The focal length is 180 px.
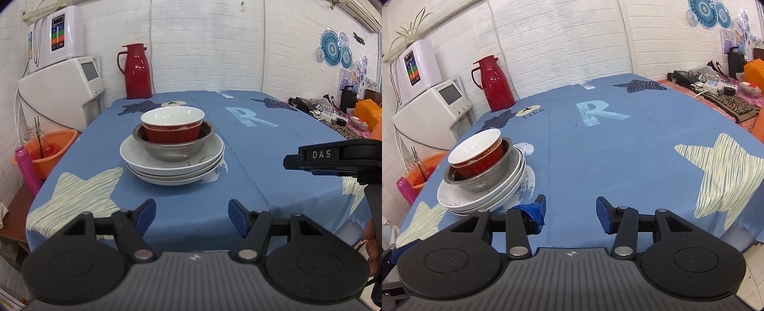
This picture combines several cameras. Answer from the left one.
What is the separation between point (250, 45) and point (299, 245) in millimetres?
1119

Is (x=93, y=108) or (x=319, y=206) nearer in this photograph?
(x=319, y=206)

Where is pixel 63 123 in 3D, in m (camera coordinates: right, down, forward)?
(-0.651, -0.173, 0.677)

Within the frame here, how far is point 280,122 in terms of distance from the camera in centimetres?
54.3

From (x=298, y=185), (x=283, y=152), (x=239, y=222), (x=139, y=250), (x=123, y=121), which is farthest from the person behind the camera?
(x=123, y=121)

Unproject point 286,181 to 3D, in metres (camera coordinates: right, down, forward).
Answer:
(0.158, 0.039, 0.287)

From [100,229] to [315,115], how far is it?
1.175 metres

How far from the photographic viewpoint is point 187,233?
22.0cm

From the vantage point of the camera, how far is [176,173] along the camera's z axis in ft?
0.806

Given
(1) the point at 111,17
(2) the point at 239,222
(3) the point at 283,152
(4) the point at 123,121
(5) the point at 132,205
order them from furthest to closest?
(1) the point at 111,17
(4) the point at 123,121
(3) the point at 283,152
(5) the point at 132,205
(2) the point at 239,222

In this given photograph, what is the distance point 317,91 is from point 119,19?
4.777 feet

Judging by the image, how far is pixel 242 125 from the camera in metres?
0.507

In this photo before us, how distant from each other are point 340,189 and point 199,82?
894 millimetres

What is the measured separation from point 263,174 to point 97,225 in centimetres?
28.4

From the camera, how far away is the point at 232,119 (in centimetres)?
55.0

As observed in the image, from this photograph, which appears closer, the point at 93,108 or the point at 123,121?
the point at 123,121

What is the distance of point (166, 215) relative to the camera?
0.231 meters

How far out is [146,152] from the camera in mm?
314

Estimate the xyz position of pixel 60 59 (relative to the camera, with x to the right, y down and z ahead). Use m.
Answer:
(-0.627, -0.458, 0.534)

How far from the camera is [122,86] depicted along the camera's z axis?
87.7 cm

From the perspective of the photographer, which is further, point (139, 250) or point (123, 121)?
point (123, 121)

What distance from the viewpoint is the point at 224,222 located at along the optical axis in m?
0.228

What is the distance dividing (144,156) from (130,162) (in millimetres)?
59
